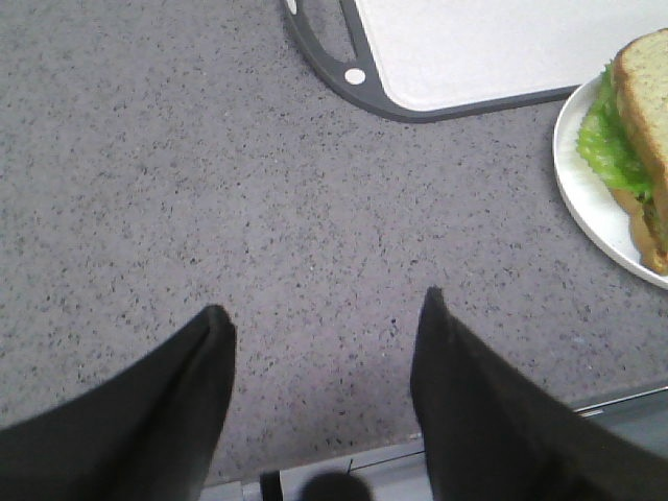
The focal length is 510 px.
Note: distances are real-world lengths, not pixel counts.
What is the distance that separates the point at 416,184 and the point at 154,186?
174 millimetres

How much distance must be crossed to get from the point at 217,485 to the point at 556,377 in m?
0.186

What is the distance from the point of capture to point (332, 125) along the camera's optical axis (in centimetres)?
36.4

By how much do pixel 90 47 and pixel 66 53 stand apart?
18 mm

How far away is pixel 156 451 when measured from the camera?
0.251ft

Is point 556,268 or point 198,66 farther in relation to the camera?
point 198,66

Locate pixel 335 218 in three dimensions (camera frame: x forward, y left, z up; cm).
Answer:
(32.8, 0.0, 0.6)

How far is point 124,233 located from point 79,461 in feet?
0.931

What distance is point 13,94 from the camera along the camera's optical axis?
0.380 metres

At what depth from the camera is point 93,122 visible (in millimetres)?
367

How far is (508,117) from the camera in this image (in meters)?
0.367

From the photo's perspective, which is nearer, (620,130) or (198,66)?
(620,130)

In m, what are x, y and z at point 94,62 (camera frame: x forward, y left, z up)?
(0.395, 0.184, 0.126)

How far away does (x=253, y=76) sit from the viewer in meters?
0.386

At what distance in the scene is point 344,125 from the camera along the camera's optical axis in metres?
0.364

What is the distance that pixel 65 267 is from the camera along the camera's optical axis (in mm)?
314

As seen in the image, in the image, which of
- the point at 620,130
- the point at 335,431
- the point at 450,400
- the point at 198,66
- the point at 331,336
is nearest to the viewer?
the point at 450,400

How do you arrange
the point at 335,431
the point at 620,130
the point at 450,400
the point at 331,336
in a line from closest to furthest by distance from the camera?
the point at 450,400, the point at 335,431, the point at 331,336, the point at 620,130

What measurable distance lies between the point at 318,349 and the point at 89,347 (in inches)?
5.09

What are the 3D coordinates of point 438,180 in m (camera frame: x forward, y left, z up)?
(0.341, -0.069, 0.032)

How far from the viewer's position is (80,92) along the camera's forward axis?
381 millimetres

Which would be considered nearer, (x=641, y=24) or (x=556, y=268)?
(x=556, y=268)

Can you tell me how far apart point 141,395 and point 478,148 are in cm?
31.4
